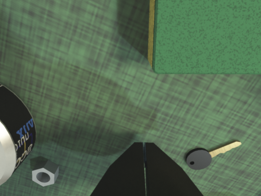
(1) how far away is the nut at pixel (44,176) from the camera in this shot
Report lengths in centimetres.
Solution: It's 16.1 cm away.
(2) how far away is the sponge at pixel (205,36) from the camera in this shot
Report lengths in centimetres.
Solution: It's 8.4 cm away.
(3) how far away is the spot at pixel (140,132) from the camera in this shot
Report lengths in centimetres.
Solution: It's 14.7 cm away.
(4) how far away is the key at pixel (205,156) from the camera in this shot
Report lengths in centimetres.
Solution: It's 15.1 cm away.
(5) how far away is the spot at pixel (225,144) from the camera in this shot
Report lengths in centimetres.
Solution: It's 14.8 cm away.
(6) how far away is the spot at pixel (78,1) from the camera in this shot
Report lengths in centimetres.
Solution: It's 11.1 cm away.
